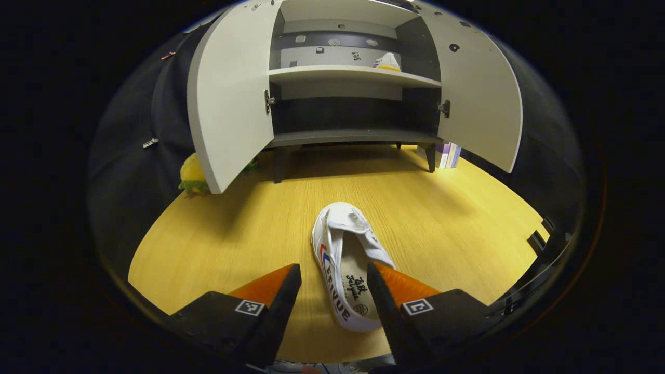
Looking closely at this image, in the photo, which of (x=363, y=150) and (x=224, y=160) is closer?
(x=224, y=160)

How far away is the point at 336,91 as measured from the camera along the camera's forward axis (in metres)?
0.526

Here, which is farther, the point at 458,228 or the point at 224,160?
the point at 458,228

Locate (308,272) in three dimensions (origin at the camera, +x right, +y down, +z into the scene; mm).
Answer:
(-33, 135, 202)

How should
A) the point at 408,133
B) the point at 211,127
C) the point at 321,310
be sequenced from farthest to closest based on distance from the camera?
the point at 408,133
the point at 321,310
the point at 211,127

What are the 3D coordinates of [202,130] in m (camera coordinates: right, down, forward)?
(-0.117, -0.059, 0.107)

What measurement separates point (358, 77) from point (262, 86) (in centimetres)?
29.0

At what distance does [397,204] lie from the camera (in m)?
0.332

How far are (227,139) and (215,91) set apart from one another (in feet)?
0.228

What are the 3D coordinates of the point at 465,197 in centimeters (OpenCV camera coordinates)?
(35.3, 2.9, 33.7)

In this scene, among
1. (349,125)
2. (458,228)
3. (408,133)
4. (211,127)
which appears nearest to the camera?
(211,127)

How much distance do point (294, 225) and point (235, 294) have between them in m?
0.209

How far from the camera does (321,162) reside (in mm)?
523

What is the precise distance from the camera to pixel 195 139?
109 mm

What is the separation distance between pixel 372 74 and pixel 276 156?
0.344 meters

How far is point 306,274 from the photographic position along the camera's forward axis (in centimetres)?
20.0

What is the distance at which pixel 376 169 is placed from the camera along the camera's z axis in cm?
48.2

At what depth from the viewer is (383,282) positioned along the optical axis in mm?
104

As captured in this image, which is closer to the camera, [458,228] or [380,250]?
[380,250]

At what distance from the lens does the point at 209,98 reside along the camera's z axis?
0.105 metres

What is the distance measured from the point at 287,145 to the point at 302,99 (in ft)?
1.058

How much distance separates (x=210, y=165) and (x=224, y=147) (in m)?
0.035

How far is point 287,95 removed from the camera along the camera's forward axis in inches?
20.08
